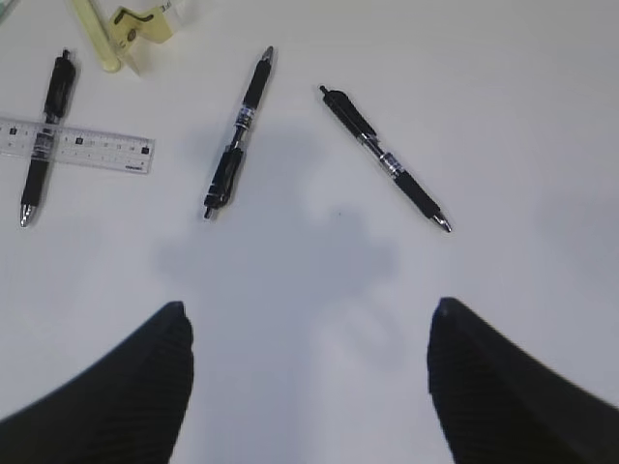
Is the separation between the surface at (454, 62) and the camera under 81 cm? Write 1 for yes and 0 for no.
1

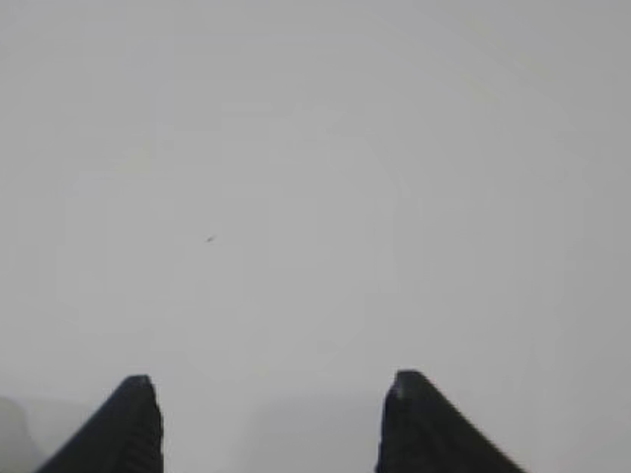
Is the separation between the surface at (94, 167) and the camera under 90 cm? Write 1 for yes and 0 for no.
1

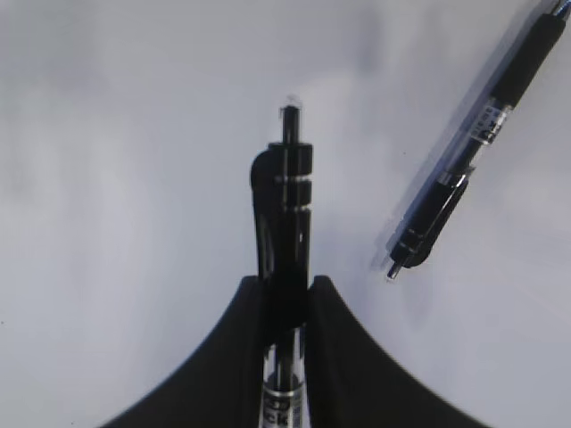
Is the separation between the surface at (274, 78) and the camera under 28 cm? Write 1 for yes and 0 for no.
1

